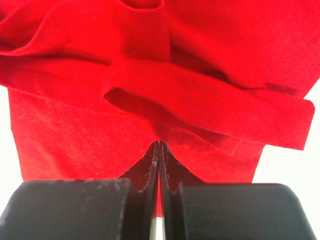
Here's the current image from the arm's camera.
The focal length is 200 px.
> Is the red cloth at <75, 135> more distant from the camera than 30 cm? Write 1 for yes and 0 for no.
0
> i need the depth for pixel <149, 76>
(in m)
Around 0.120 m
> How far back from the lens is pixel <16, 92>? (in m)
Around 0.159 m
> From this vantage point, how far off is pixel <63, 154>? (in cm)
Around 18.1 cm
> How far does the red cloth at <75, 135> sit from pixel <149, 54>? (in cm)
Around 9.9 cm
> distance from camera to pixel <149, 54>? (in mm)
Around 126 mm
